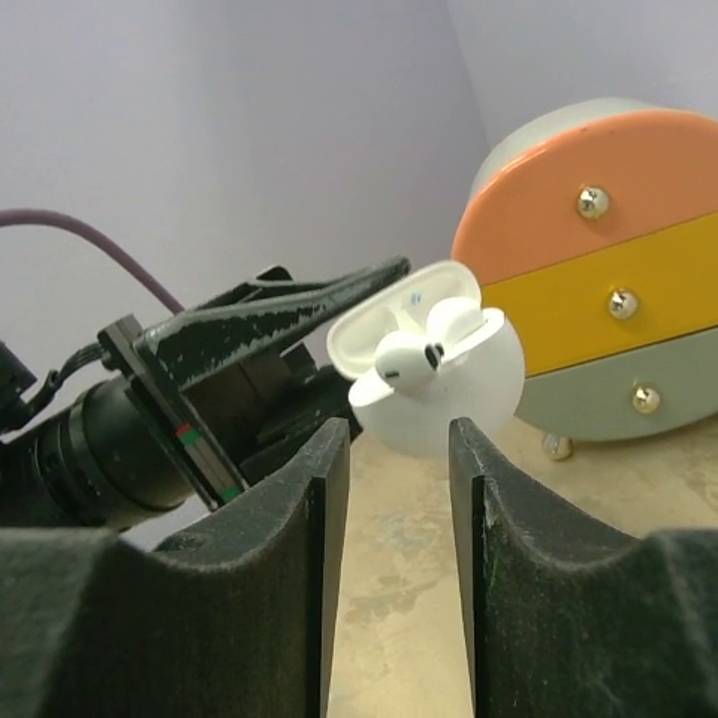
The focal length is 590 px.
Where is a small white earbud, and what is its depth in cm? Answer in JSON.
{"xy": [409, 359], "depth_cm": 14.8}
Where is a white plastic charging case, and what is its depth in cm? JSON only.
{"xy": [477, 385], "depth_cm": 15.5}
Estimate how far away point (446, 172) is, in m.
0.74
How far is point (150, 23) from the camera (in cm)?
57.1
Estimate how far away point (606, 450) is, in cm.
48.8
